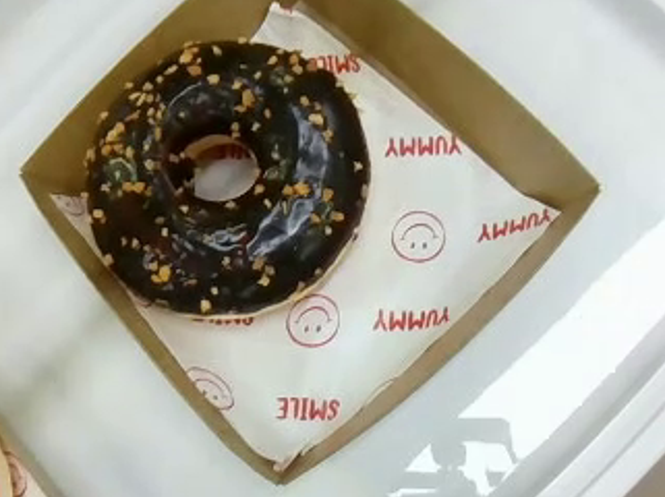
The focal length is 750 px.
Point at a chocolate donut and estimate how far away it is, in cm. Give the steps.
Pixel: (197, 255)
Endpoints: (88, 178), (367, 178)
Size in the image = 367 - 88 = 279 px
Real size ≈ 8.8 cm
Distance from the camera = focal length × real size / size in the image = 750 × 8.8 / 279 = 23.7 cm
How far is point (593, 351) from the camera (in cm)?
22.2
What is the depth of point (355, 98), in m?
0.249
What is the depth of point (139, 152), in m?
0.227
